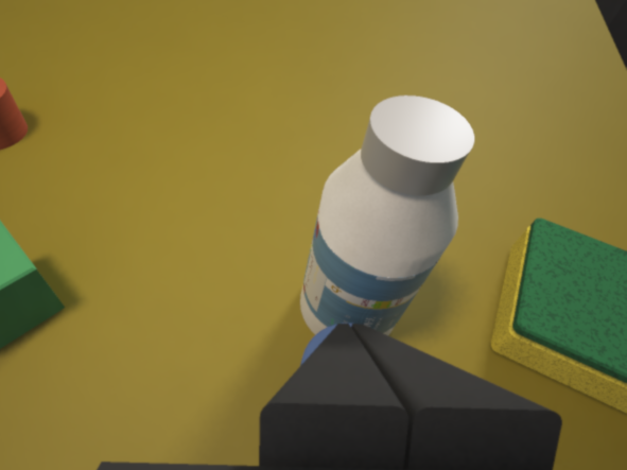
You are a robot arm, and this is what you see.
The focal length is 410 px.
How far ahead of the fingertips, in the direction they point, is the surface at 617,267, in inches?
2.6in
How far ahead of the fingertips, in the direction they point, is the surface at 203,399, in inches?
1.1in
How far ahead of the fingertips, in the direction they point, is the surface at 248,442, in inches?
0.6in
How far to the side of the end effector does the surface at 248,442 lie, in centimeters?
Left: 3.6cm
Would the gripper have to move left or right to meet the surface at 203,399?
Left
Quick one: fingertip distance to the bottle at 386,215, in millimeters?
44mm
